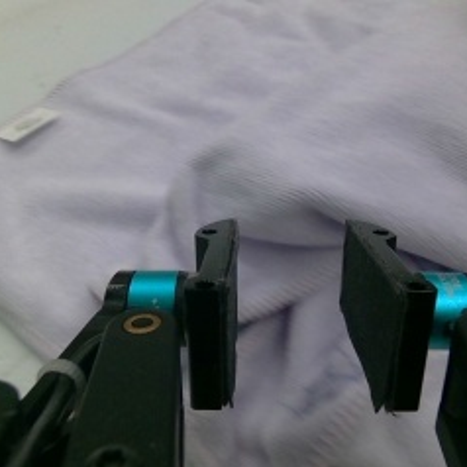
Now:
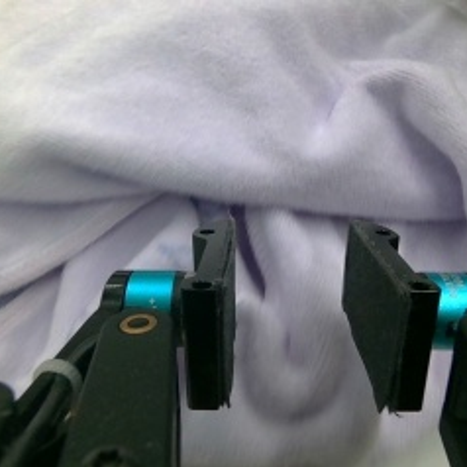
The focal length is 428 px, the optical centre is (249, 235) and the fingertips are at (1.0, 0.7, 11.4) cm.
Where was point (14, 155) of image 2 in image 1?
[278, 205]
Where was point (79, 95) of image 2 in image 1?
[331, 155]
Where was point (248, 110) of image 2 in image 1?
out of view
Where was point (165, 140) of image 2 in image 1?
[408, 206]
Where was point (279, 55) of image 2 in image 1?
out of view
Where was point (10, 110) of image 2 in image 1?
[273, 164]
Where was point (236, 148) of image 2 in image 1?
out of view
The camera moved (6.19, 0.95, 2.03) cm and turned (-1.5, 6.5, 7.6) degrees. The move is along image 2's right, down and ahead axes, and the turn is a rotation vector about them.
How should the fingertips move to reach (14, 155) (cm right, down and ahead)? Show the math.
Same point in image 1: (278, 205)
Lens distortion: small
Corrected for the turn = (278, 205) rotated by (1.5, -6.5, -7.6) degrees = (225, 193)
Shift in x = 225 - 14 = 211 px
Pixels from centre = 225 - 249 = -24 px
Depth = (focal length × move right - pixels from centre × move ahead) / shift = (428 × 6.19 - (-24) × 2.03) / 211 = (2649.32 - (-48.72)) / 211 = 2698.04 / 211 = 12.8 cm
Right of the camera = (x - centre x) × depth / focal length = (14 - 249) × 12.8 / 428 = -7.0 cm
Down from the camera = (y - centre y) × depth / focal length = (155 - 235) × 12.8 / 428 = -2.4 cm
Offset = (right, down, depth) - fingertips = (-7.0, -2.4, 12.8) - (1.0, 0.7, 11.4) = (-8.0, -3.1, 1.4) cm
Would closing now pinch that exact spot? no
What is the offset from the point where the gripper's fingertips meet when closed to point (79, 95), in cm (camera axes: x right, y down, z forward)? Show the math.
Same point in image 1: (331, 155)
Lens distortion: small
Corrected for the turn = (331, 155) rotated by (1.5, -6.5, -7.6) degrees = (270, 138)
Shift in x = 270 - 79 = 191 px
Pixels from centre = 270 - 249 = 21 px
Depth = (focal length × move right - pixels from centre × move ahead) / shift = (428 × 6.19 - 21 × 2.03) / 191 = (2649.32 - 42.63) / 191 = 2606.69 / 191 = 13.6 cm
Right of the camera = (x - centre x) × depth / focal length = (79 - 249) × 13.6 / 428 = -5.4 cm
Down from the camera = (y - centre y) × depth / focal length = (95 - 235) × 13.6 / 428 = -4.4 cm
Offset = (right, down, depth) - fingertips = (-5.4, -4.4, 13.6) - (1.0, 0.7, 11.4) = (-6.4, -5.1, 2.2) cm
Would closing now pinch that exact spot? no
